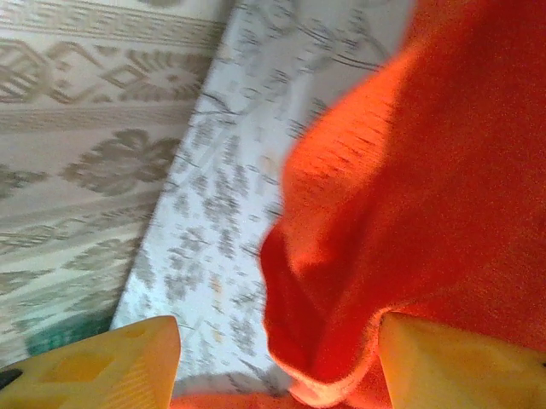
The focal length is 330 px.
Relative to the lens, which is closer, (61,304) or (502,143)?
(502,143)

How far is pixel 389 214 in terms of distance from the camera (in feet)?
0.317

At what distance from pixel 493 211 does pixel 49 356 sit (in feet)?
0.348

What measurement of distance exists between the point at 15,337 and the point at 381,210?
47.1cm

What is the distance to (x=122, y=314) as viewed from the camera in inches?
16.64

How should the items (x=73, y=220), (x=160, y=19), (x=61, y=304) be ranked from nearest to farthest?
(x=160, y=19) < (x=73, y=220) < (x=61, y=304)

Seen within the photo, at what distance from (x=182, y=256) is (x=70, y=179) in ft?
0.279

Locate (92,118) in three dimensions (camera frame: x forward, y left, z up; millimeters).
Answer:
(164, 91, 43)

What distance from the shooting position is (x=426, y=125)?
0.285 feet

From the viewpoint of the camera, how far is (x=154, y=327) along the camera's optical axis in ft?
0.268

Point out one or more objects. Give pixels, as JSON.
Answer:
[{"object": "sleeve", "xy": [341, 290]}]

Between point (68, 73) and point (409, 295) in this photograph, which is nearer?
point (409, 295)

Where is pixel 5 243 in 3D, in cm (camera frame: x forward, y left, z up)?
(21.8, 17.9, -2.6)

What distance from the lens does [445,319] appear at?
0.091 meters

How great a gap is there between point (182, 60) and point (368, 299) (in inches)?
5.41

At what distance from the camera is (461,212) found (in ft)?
0.282

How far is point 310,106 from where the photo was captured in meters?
0.118

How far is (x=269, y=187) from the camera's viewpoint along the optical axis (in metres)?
0.145
